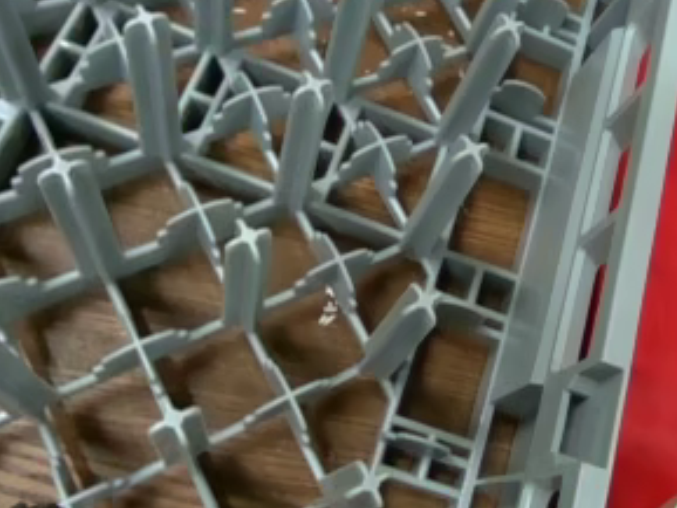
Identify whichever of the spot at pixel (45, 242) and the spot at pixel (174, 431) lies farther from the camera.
The spot at pixel (45, 242).
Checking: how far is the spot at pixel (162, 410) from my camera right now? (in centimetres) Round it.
27cm.
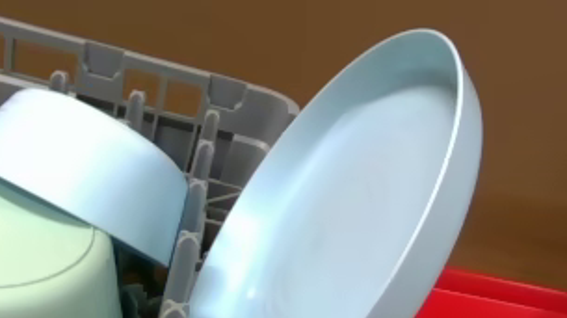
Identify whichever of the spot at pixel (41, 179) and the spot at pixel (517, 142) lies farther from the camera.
The spot at pixel (517, 142).
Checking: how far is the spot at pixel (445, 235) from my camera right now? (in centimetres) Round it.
17cm.
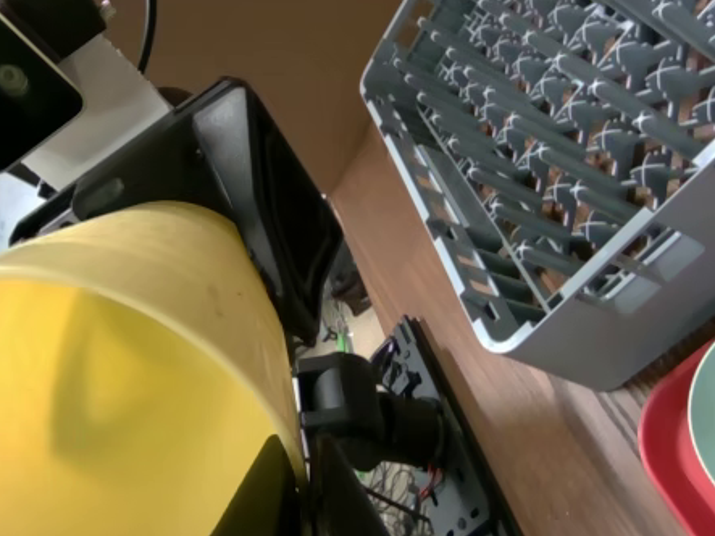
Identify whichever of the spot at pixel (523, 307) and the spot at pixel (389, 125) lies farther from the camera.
The spot at pixel (389, 125).
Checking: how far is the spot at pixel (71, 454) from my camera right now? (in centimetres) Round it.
11cm.
